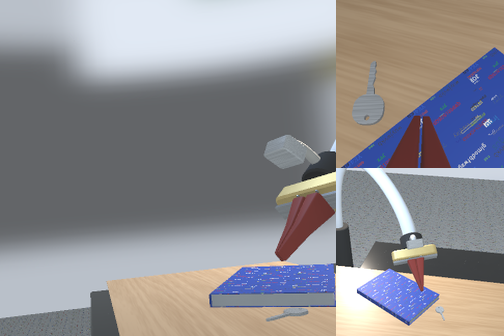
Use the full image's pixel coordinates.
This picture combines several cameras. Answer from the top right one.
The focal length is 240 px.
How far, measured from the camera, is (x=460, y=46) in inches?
8.16

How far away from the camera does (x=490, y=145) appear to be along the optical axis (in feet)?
0.499

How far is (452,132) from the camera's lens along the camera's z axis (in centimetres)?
15.8

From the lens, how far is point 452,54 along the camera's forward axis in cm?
20.5

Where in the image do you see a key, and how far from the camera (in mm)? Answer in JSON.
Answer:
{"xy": [369, 103], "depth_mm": 189}

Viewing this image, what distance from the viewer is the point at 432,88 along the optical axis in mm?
192

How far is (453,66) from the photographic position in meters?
0.199

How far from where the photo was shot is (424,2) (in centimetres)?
23.7
